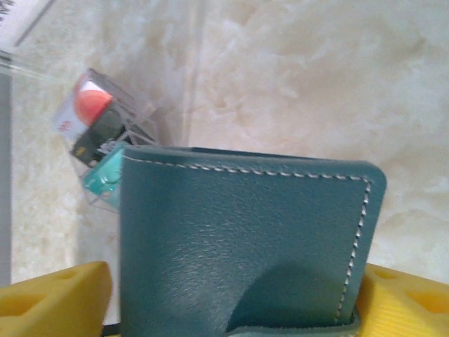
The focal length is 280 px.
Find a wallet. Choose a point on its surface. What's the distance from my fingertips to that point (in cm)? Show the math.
Where the fingertips would meet: at (226, 275), depth ≈ 9.3 cm
Wallet: at (243, 243), depth ≈ 6.3 cm
Forward = object depth − fingertip depth = 6.3 − 9.3 = -3.0 cm
Right of the fingertips ≈ 0.4 cm
Down from the fingertips ≈ -1.9 cm
Total distance = √(forward² + right² + down²) = √((-3.0)² + 0.4² + (-1.9)²) = 3.6 cm
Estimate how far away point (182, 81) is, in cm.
29.5
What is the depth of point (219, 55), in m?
0.27
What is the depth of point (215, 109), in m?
0.27
